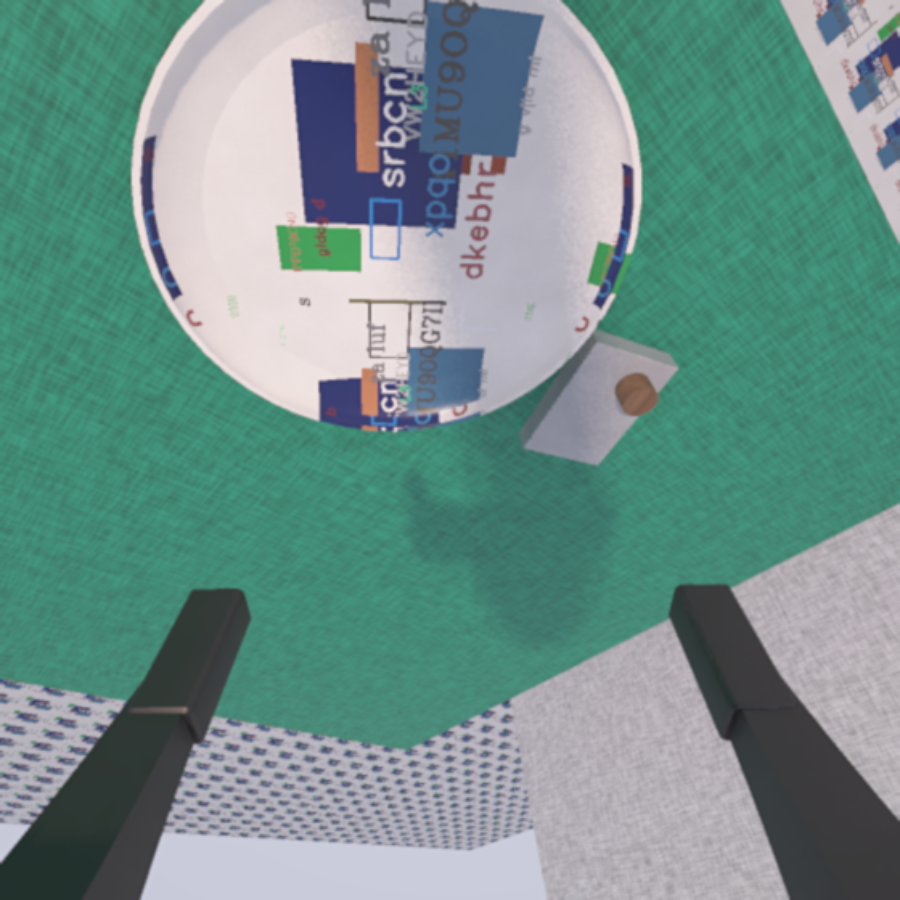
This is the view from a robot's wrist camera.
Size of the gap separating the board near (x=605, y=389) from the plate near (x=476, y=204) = 0.4in
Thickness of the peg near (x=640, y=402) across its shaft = 0.7in
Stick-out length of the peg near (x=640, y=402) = 0.5in
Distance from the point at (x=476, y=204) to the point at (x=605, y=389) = 4.7in
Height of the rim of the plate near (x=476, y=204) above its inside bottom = 0.5in
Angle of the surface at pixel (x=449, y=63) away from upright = 90 deg
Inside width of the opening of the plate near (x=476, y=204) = 7.4in
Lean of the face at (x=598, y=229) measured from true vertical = 65 deg
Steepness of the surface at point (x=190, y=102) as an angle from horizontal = 27 deg
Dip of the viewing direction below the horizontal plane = 44 deg
